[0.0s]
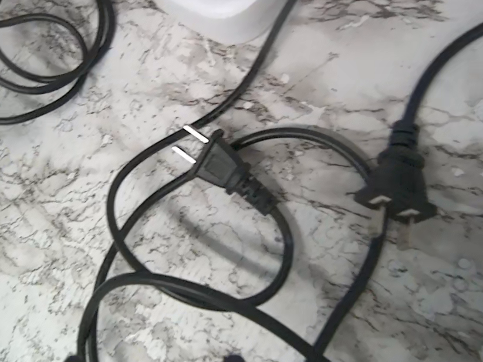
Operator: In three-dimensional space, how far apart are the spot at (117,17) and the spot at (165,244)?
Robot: Close to 162 mm.
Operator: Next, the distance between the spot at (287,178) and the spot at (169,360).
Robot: They're about 108 mm apart.
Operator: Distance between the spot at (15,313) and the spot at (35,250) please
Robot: They're about 39 mm apart.
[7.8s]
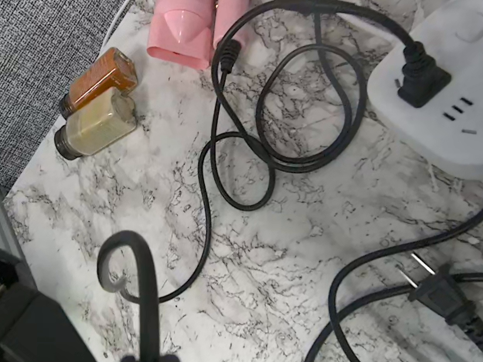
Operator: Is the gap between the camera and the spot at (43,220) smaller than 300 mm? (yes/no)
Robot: no
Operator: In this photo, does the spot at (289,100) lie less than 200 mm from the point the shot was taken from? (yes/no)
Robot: no
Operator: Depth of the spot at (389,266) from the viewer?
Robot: The spot at (389,266) sits about 302 mm away.
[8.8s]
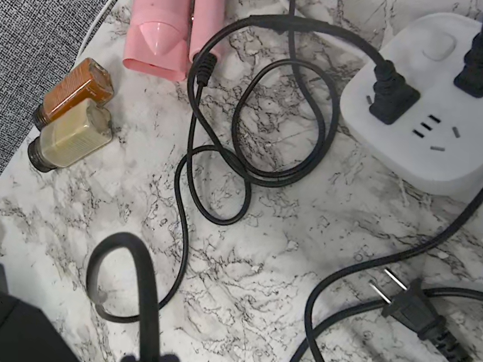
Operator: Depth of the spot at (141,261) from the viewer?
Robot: It's 120 mm away.
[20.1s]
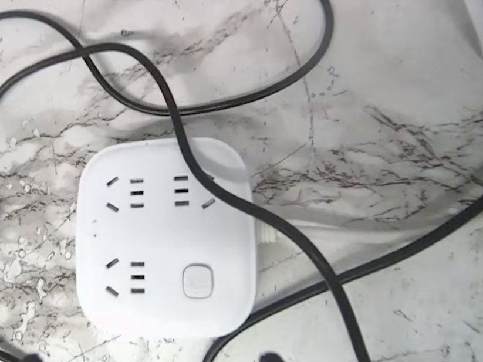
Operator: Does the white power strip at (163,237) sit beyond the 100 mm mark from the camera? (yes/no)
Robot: yes
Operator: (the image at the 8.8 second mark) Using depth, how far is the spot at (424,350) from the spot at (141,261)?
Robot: Around 221 mm.
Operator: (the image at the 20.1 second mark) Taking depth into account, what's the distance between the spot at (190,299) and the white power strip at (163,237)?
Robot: I'd say 33 mm.
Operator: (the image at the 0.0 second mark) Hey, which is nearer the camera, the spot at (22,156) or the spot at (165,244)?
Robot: the spot at (165,244)
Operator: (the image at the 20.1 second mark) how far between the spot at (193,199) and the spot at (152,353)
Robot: roughly 91 mm
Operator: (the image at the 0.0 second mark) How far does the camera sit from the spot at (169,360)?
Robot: About 207 mm from the camera.
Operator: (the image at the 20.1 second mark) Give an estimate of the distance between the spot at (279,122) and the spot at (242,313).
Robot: About 108 mm, straight-line.
